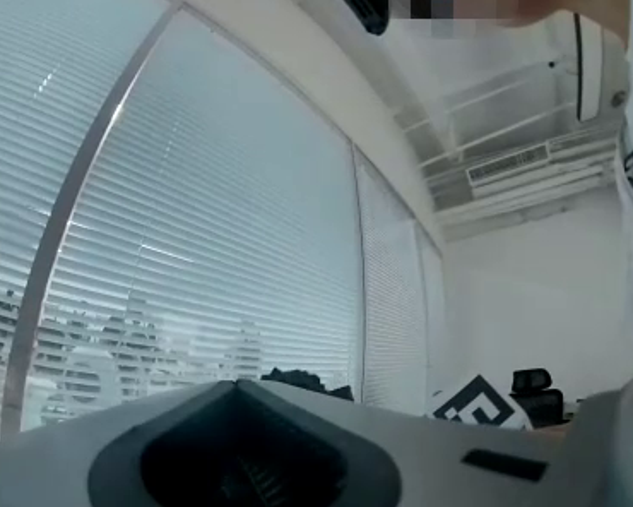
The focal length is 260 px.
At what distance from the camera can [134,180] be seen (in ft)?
1.461

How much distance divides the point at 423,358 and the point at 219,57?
6.739 feet

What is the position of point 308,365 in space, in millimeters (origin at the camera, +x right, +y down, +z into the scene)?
(-13, 348, 775)

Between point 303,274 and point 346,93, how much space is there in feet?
4.907

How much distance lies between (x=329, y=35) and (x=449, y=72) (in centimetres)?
117.6

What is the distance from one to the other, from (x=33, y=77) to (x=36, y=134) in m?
0.157

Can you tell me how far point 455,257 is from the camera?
10.691ft

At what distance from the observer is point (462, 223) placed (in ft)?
11.140

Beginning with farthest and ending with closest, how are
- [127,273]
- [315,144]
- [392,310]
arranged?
[392,310] → [315,144] → [127,273]

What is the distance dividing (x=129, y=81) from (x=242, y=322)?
68.4 centimetres

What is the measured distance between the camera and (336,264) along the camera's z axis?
3.342 feet

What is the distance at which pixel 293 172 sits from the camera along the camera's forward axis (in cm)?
92.6

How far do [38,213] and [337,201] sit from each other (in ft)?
3.439

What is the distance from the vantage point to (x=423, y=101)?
2.497 metres

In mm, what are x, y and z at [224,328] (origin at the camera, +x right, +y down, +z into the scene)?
(-208, 176, 560)

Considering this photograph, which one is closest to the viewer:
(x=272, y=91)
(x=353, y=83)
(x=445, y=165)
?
(x=272, y=91)

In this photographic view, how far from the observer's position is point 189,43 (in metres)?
0.655

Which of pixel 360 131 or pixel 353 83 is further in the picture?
pixel 353 83

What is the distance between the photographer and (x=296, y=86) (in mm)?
1142

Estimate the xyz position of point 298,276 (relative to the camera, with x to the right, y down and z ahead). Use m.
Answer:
(-0.055, 0.073, 0.820)

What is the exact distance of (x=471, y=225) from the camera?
3.370 m

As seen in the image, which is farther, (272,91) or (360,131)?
(360,131)

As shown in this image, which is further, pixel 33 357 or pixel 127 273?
pixel 127 273
